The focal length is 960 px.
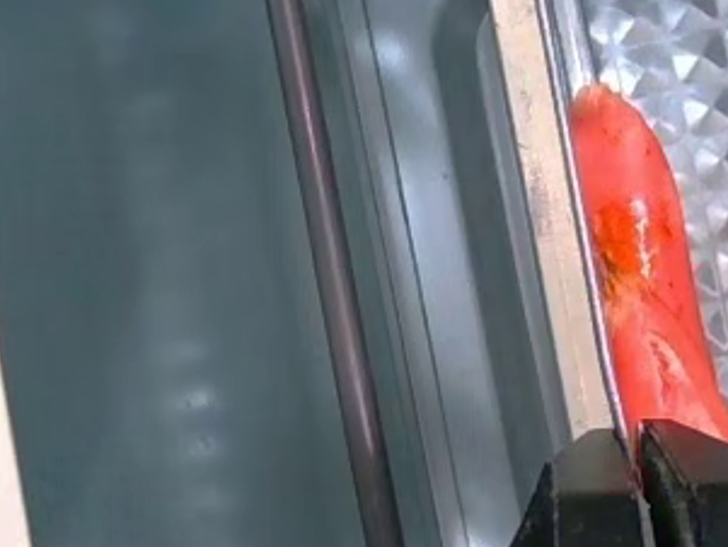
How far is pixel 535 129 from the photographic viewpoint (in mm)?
108

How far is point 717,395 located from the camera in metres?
0.110

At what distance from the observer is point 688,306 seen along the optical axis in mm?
116

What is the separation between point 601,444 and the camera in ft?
0.297

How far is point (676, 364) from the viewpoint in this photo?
10.7 cm

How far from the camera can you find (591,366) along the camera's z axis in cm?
10.2

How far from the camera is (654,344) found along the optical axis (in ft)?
0.353
